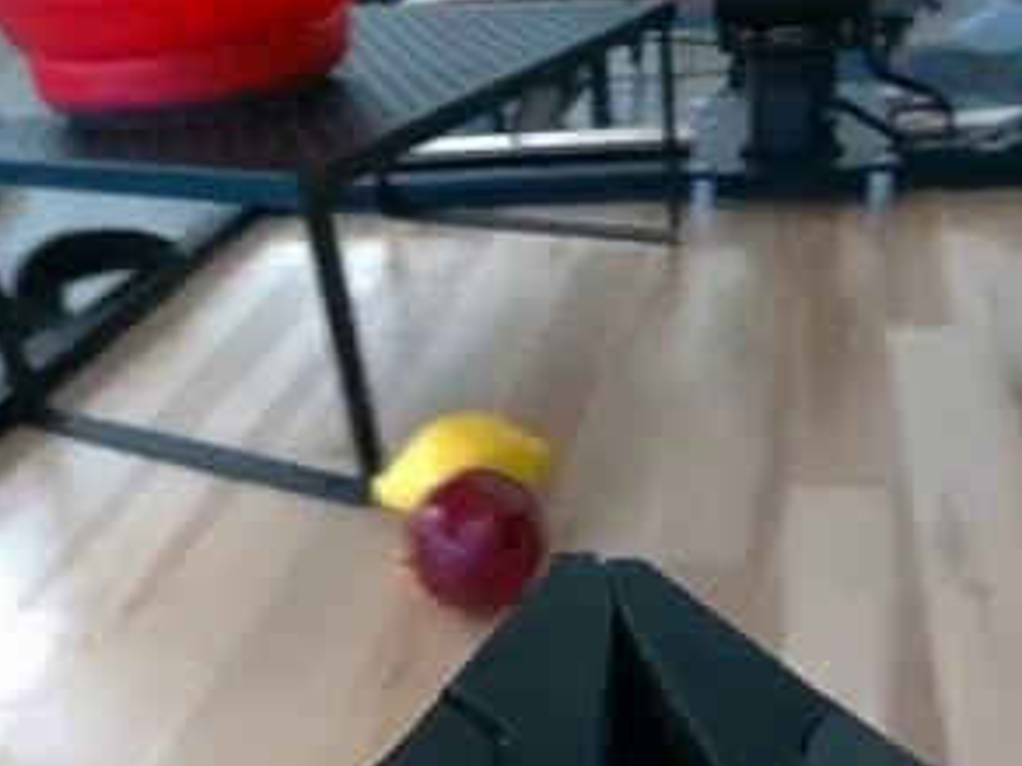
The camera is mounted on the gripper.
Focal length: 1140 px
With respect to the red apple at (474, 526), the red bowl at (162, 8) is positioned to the left in the frame.
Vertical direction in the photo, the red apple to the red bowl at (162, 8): up.
